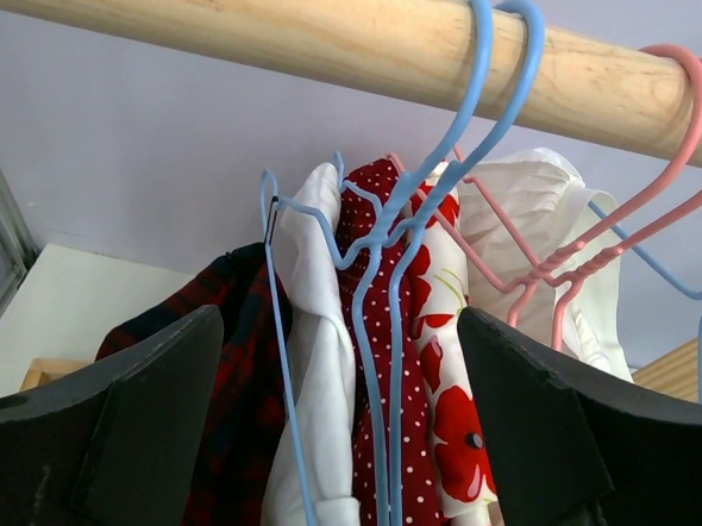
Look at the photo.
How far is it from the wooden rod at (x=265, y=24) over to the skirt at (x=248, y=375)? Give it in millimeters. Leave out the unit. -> 301
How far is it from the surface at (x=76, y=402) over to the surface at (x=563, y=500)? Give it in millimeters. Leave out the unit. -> 84
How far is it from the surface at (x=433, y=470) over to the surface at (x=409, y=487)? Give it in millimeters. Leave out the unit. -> 18
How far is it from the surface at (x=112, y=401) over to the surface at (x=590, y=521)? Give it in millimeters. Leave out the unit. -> 82
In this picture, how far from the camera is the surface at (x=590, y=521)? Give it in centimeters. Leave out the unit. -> 7.4
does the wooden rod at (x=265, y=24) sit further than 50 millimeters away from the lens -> Yep
